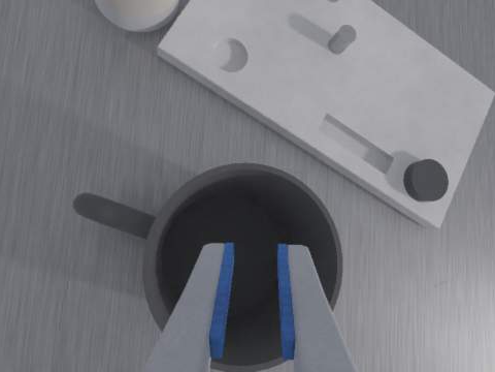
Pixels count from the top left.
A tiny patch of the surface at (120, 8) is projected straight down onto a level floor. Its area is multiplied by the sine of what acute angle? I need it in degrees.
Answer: 0
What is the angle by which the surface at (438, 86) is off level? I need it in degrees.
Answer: 0
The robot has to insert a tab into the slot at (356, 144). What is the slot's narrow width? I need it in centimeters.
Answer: 1.3
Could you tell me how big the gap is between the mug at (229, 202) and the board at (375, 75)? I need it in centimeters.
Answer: 4.4
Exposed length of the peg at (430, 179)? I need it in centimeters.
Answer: 0.8
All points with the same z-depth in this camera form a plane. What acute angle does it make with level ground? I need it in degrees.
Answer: 15
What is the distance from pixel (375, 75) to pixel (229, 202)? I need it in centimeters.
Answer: 12.4
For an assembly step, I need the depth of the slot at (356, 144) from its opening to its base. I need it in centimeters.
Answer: 0.6
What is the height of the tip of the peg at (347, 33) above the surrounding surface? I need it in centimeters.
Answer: 1.5
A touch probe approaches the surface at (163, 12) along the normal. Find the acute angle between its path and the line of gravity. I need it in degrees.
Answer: 89
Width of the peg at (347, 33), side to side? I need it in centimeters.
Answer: 1.1
